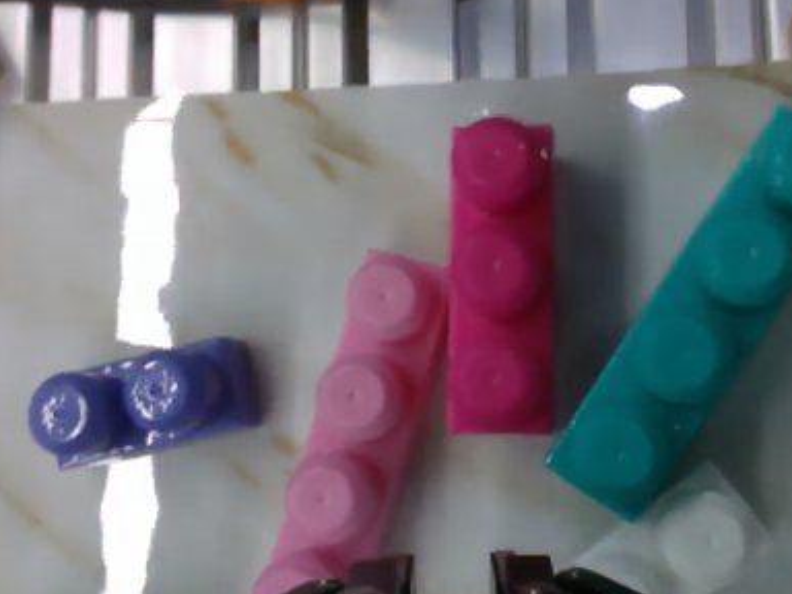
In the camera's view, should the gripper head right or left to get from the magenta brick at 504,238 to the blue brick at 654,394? right
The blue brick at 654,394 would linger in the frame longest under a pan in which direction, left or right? right
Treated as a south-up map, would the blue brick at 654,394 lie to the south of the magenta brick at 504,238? no
